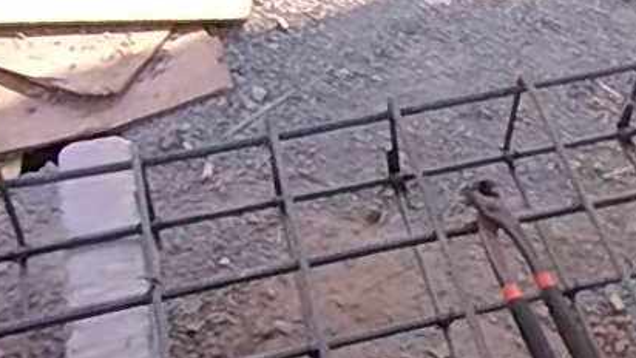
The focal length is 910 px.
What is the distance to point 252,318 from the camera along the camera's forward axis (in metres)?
1.042

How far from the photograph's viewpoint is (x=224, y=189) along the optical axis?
116.6 cm

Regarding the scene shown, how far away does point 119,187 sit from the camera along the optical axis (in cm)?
88.7

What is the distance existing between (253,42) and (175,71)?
121 millimetres

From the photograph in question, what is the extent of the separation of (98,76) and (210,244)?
0.341 m

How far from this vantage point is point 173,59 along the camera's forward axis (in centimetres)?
131.9

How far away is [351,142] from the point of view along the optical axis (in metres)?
1.203

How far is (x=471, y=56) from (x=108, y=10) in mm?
540

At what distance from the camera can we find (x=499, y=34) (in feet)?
4.341

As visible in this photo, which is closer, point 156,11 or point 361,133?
point 361,133

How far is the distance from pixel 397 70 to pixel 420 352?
452 mm

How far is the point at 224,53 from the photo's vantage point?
131.5 centimetres

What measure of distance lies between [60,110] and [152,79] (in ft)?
0.418

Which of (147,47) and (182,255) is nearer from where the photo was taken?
(182,255)

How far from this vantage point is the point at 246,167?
118.1cm

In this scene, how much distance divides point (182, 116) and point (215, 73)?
8.7 centimetres

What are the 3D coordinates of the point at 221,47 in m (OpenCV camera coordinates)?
(-0.139, -0.192, 1.323)

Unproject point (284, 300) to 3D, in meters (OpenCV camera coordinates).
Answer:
(-0.036, 0.136, 1.046)

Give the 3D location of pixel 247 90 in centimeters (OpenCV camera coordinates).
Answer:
(-9.7, -12.5, 127.9)

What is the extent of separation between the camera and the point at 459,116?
122.4cm
